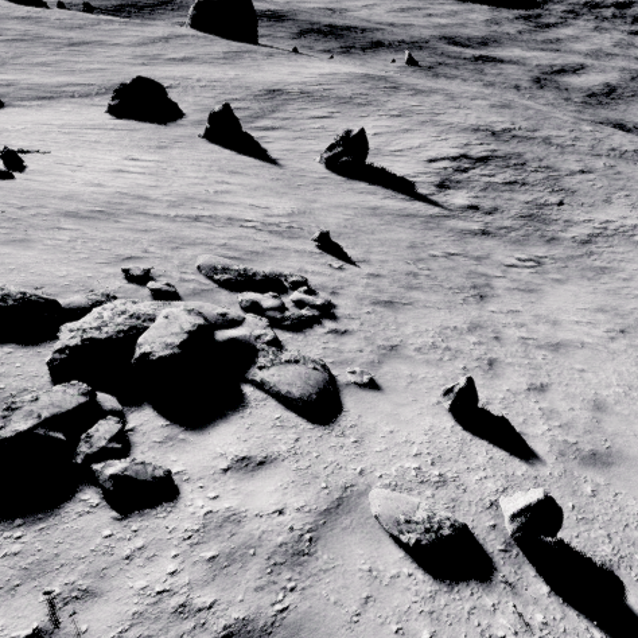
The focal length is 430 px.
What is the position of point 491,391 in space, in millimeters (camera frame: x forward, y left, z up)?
(7701, -3253, -1360)

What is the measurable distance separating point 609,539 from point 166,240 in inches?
445

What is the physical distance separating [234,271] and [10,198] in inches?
274

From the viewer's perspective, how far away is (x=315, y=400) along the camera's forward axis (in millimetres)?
6232

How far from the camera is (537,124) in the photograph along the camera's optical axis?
137ft

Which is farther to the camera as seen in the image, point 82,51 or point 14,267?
point 82,51

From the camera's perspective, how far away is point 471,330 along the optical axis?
1016 centimetres

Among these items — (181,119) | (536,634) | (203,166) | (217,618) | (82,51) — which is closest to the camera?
(217,618)

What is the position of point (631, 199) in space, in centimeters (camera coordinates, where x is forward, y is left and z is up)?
(2525, -1913, 723)

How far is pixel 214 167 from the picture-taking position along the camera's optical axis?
2214 centimetres

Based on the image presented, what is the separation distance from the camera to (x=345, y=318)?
376 inches

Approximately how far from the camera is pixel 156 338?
6.48 m

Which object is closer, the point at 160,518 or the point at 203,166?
the point at 160,518

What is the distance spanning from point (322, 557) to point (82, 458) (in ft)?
8.72

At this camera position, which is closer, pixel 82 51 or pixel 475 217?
pixel 475 217

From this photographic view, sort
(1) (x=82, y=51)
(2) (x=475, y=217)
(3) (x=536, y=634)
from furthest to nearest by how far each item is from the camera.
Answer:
1. (1) (x=82, y=51)
2. (2) (x=475, y=217)
3. (3) (x=536, y=634)

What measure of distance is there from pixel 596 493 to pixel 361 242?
440 inches

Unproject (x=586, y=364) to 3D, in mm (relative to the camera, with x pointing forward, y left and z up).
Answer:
(9400, -6225, -1054)

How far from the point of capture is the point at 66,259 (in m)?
9.57

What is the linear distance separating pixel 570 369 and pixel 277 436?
7055 millimetres

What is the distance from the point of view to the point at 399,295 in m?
11.5

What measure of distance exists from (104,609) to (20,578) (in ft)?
2.43

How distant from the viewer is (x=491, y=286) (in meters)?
13.6
